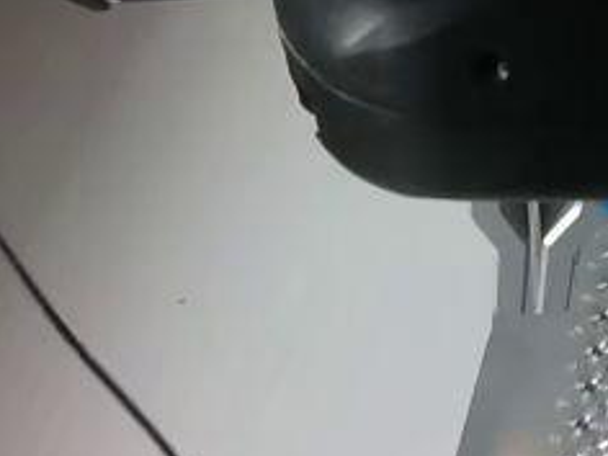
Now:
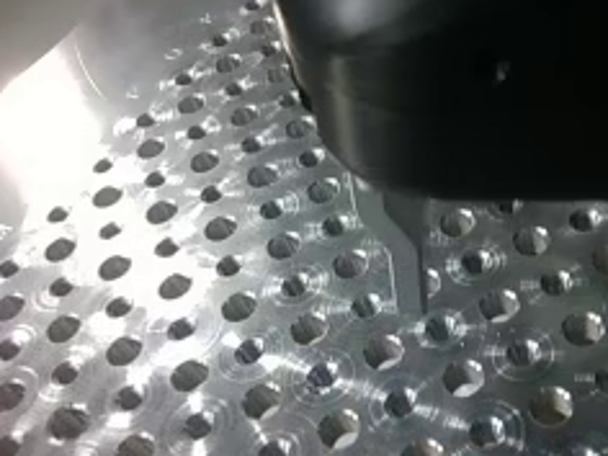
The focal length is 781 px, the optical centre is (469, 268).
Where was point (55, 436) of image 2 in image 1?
out of view
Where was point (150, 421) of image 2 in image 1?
out of view
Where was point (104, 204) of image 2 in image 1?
out of view
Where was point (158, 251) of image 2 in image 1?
out of view
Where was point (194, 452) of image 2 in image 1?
out of view
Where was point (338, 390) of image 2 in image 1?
out of view
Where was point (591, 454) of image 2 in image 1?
out of view
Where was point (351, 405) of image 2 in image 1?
out of view
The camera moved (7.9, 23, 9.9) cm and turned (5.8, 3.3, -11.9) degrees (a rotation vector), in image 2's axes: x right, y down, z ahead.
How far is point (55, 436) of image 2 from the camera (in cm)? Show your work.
In image 1: out of view, so can't triangulate
Estimated depth ≈ 17.6 cm
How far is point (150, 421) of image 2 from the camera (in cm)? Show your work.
In image 1: out of view, so can't triangulate
Estimated depth ≈ 17.5 cm
